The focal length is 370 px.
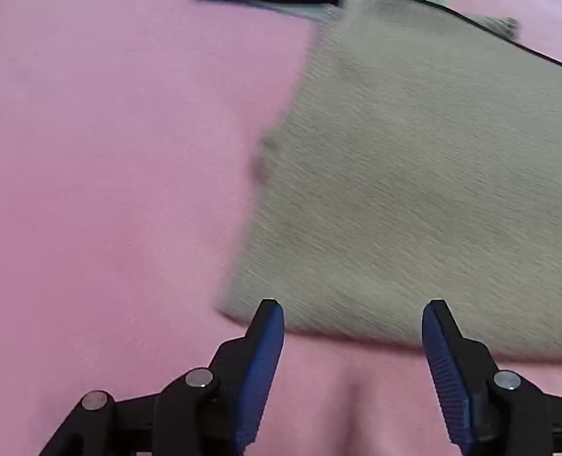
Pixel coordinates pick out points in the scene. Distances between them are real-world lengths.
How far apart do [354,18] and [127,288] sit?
24.8 centimetres

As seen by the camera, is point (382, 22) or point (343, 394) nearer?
point (343, 394)

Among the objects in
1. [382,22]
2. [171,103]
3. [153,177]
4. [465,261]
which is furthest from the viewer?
[382,22]

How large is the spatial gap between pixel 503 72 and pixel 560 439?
282 mm

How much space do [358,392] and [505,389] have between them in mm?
87

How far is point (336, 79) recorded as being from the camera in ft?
0.69

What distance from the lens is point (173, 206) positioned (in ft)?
0.58

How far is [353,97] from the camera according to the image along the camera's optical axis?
200mm

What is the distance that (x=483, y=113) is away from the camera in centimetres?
20.7

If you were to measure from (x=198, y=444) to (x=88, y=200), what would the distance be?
0.506ft

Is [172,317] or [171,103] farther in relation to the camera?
[171,103]

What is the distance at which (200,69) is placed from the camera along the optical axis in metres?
0.23

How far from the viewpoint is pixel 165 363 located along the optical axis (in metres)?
0.14

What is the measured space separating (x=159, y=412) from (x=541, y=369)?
178 millimetres

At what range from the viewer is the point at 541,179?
0.598 ft

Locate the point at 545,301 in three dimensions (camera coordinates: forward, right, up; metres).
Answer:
(0.147, 0.131, -0.039)

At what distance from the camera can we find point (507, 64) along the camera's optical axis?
0.808ft

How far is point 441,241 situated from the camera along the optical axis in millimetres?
157

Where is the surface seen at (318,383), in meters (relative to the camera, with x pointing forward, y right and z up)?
(0.143, 0.014, -0.065)

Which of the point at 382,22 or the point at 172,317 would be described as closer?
the point at 172,317

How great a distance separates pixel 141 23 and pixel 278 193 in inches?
8.56

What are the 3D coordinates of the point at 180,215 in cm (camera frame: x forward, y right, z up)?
(17.5, -5.0, 0.6)

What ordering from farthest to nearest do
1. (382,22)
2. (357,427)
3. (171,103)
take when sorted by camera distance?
(382,22) > (171,103) > (357,427)
